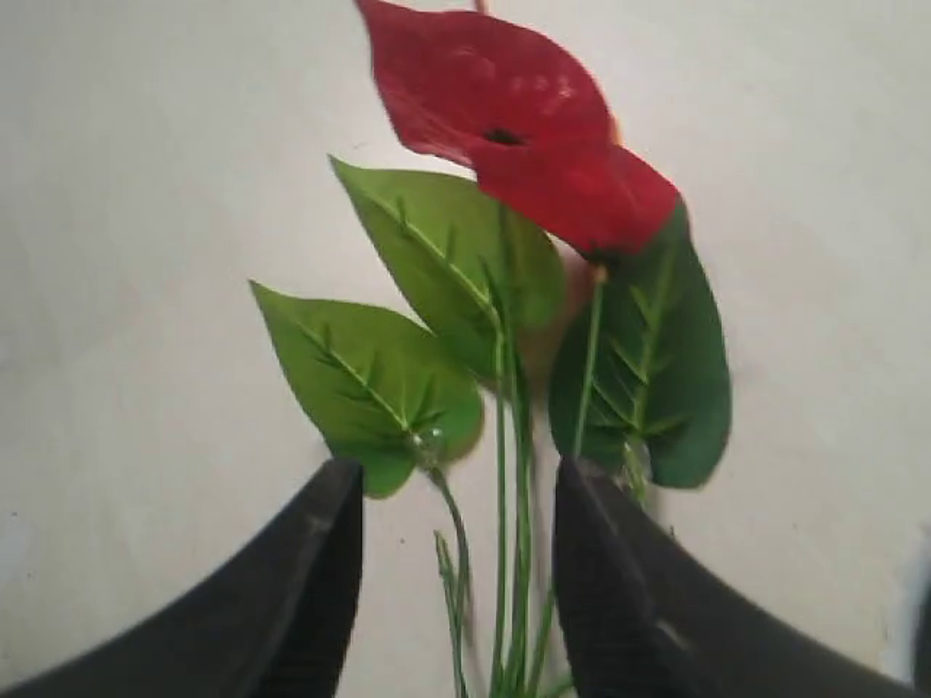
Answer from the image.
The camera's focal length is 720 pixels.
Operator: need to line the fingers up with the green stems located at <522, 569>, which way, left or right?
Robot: right
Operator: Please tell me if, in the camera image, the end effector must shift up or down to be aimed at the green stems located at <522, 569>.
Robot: down
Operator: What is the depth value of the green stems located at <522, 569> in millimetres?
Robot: 288 mm
